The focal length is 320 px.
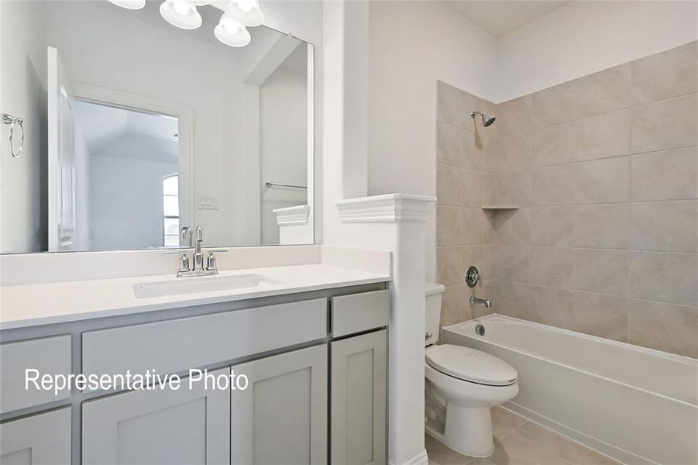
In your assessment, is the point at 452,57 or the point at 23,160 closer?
the point at 23,160

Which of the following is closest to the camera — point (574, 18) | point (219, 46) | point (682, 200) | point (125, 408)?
point (125, 408)

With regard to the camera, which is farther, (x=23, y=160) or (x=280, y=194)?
(x=280, y=194)

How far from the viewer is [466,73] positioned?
242cm

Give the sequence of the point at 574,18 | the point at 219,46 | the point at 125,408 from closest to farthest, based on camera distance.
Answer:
1. the point at 125,408
2. the point at 219,46
3. the point at 574,18

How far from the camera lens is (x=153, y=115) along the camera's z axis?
1317mm

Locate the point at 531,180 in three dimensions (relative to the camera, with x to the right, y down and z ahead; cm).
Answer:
(136, -39, 241)

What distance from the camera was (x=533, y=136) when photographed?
2.40 meters

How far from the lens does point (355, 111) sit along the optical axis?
1.62 meters

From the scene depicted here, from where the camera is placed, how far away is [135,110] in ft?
4.18

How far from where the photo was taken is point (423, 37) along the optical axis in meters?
2.15

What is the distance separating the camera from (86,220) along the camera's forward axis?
118cm

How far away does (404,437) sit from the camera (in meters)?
1.32

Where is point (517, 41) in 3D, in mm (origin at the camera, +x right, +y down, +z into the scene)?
(1314, -1493, 2518)

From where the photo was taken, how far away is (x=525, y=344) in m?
2.33

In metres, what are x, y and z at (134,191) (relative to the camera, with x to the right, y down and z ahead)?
(-0.85, -0.16, 1.27)

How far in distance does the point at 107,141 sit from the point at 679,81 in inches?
112

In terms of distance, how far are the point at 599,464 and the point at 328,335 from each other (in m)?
1.46

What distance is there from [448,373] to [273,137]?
145 cm

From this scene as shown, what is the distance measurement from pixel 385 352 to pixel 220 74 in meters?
1.42

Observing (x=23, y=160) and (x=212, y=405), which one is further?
(x=23, y=160)

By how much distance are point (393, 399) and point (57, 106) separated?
165 centimetres

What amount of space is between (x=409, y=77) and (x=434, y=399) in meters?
1.96
